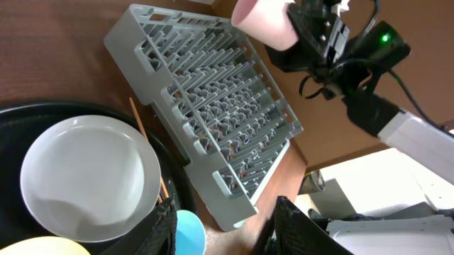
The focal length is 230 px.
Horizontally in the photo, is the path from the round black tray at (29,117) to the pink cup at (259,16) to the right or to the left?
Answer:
right
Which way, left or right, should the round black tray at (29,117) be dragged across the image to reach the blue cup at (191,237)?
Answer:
right
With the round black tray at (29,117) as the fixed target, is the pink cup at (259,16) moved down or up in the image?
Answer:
down
